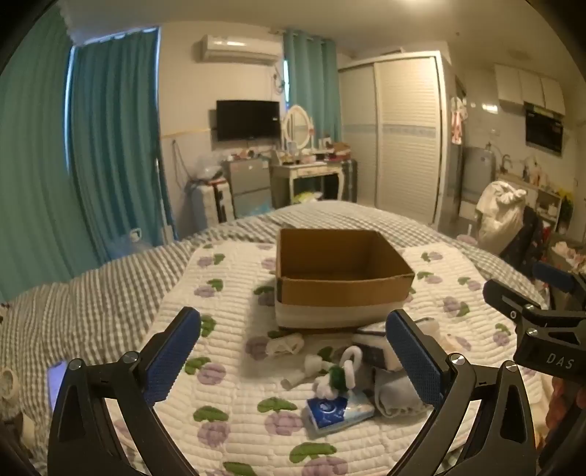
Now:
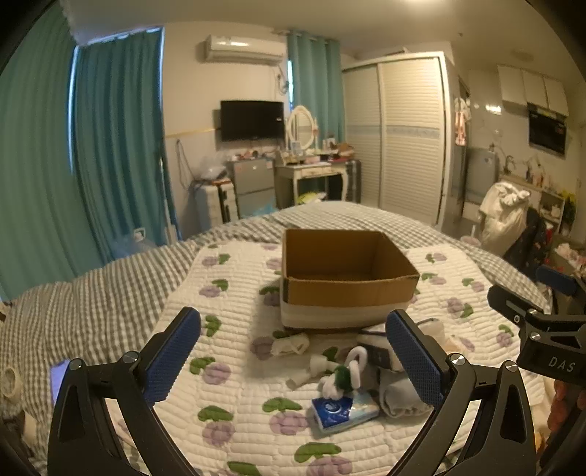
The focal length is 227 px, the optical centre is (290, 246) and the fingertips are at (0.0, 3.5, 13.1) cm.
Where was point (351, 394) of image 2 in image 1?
[346, 394]
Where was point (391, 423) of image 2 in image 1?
[387, 423]
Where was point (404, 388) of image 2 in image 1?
[399, 388]
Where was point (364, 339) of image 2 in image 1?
[359, 339]
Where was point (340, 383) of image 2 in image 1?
[335, 383]
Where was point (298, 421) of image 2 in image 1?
[293, 422]
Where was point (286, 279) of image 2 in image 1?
[280, 279]
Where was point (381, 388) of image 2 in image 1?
[376, 388]
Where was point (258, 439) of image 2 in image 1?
[253, 439]
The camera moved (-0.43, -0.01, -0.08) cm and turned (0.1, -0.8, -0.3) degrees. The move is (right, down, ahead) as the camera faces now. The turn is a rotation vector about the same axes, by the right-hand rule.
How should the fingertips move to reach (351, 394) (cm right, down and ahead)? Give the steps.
Same point in image 1: (346, 394)
Lens distortion: too large to triangulate
Depth by eye ≈ 22.7 cm
Right of the camera ≈ 7.4 cm
Down from the camera ≈ 18.2 cm
Offset = (right, down, depth) - fingertips = (7.4, 18.2, 22.7) - (0.0, 3.5, 13.1) = (7.4, 14.7, 9.6) cm
If I closed now, would that point be between the fingertips? no
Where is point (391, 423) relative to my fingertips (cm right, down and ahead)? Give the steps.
Same point in image 1: (387, 423)
Lens distortion: too large to triangulate
Depth by eye ≈ 18.6 cm
Right of the camera ≈ 12.0 cm
Down from the camera ≈ 21.0 cm
Offset = (right, down, depth) - fingertips = (12.0, 21.0, 18.6) - (0.0, 3.5, 13.1) = (12.0, 17.5, 5.5) cm
If I closed now, would that point be between the fingertips? no
